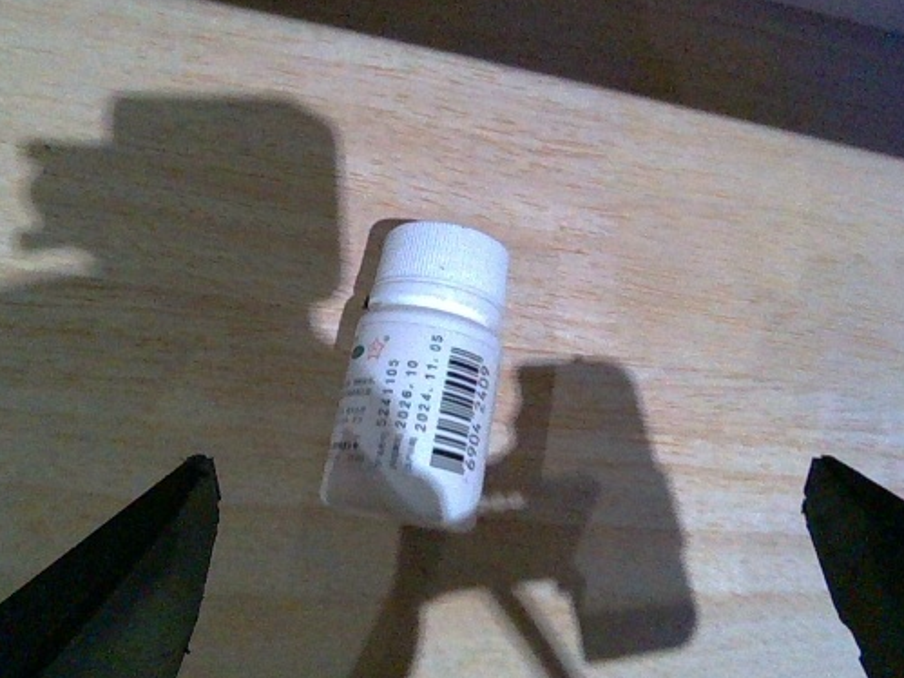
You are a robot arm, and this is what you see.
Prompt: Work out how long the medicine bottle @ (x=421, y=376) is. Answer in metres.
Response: It's about 0.056 m long.

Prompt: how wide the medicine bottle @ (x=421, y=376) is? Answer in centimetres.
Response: Around 2.7 cm across.

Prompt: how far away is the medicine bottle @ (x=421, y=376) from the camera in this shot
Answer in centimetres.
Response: 12.8 cm.

